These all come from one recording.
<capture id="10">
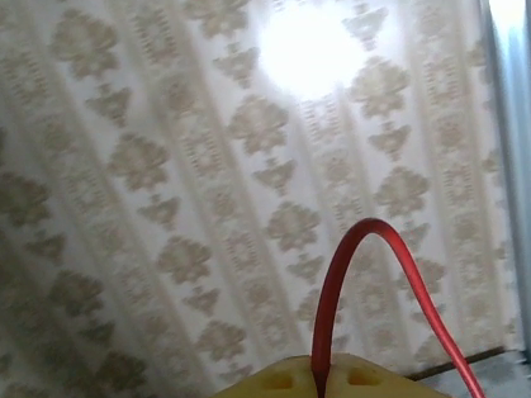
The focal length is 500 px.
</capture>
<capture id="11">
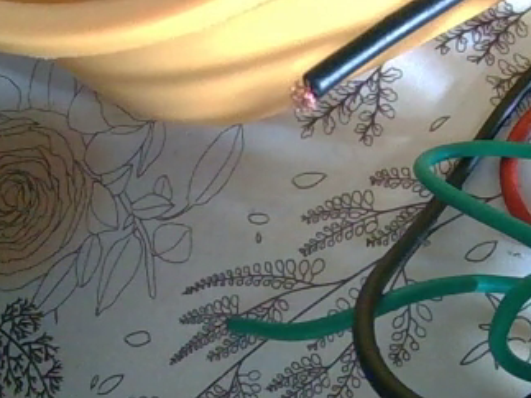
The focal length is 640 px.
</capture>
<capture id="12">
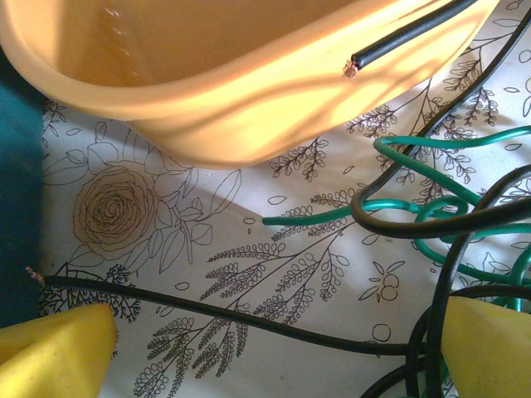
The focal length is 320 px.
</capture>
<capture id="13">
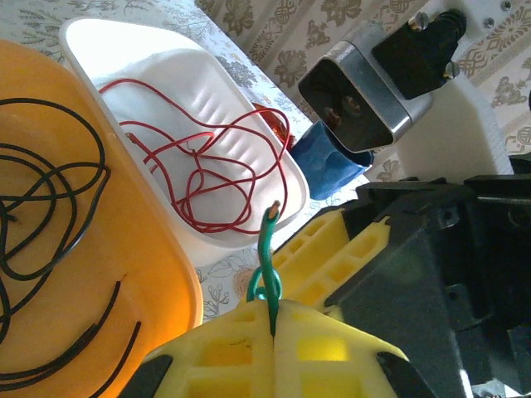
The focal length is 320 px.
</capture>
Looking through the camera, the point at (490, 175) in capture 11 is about thirteen centimetres away.
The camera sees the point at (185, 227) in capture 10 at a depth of sixty centimetres.
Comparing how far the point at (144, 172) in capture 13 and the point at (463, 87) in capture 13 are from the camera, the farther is the point at (144, 172) in capture 13.
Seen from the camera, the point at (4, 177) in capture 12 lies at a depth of twelve centimetres.
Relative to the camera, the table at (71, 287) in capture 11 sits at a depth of fourteen centimetres.
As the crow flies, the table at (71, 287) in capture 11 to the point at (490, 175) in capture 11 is nine centimetres.
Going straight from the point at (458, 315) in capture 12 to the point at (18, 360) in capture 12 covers ten centimetres.
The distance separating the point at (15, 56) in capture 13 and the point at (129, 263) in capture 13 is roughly sixteen centimetres.
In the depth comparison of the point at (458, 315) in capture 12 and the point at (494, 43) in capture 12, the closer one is the point at (458, 315) in capture 12.
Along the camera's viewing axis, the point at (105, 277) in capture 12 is thirteen centimetres out.
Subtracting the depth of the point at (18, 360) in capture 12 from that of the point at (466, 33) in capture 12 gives four centimetres.
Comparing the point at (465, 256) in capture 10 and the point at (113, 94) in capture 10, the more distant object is the point at (465, 256) in capture 10.
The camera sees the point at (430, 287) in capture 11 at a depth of twelve centimetres.
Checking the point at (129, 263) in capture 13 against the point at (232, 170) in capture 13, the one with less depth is the point at (129, 263) in capture 13.
